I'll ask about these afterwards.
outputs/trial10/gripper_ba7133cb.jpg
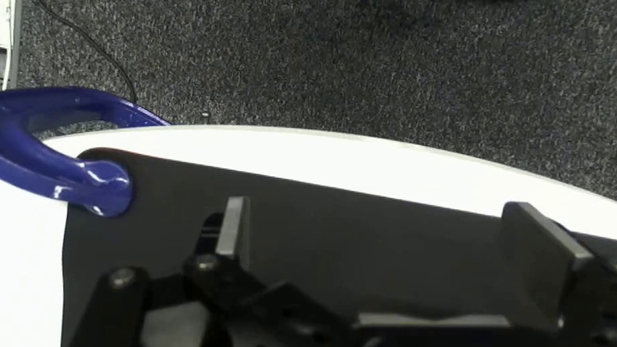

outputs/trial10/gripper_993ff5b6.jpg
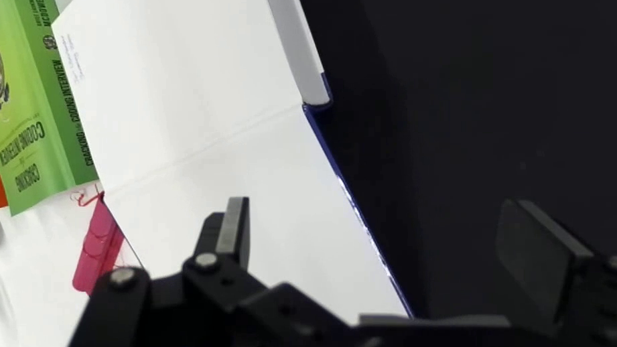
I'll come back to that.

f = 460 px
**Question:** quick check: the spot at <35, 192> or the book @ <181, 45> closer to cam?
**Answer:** The book @ <181, 45>.

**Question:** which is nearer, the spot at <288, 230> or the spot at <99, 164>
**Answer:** The spot at <288, 230>.

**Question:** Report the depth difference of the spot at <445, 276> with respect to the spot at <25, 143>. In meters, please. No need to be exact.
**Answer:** -0.19 m.

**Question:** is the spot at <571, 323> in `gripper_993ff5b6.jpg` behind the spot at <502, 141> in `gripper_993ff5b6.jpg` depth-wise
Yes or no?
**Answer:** No.

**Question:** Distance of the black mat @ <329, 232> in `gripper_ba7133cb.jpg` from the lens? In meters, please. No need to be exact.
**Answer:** 0.24 m.

